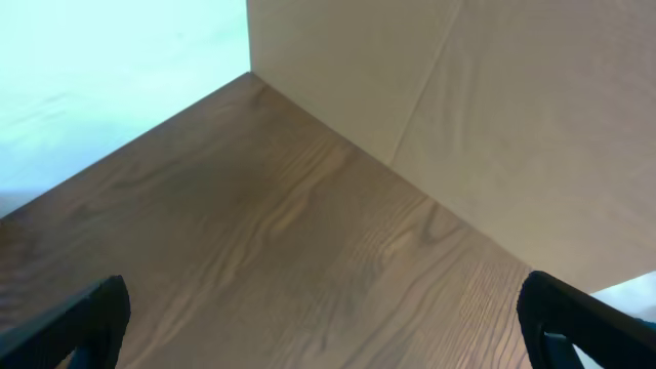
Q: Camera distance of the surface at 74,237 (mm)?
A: It's roughly 546 mm from the lens.
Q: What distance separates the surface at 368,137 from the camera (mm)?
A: Its depth is about 681 mm.
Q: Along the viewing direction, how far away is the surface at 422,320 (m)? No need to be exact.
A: I'd estimate 0.54 m.
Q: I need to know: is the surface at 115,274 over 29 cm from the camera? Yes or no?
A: yes
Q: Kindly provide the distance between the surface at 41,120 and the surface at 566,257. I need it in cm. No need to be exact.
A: Around 87 cm, point to point.
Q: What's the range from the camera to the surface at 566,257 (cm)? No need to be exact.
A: The camera is 55 cm from the surface at 566,257.
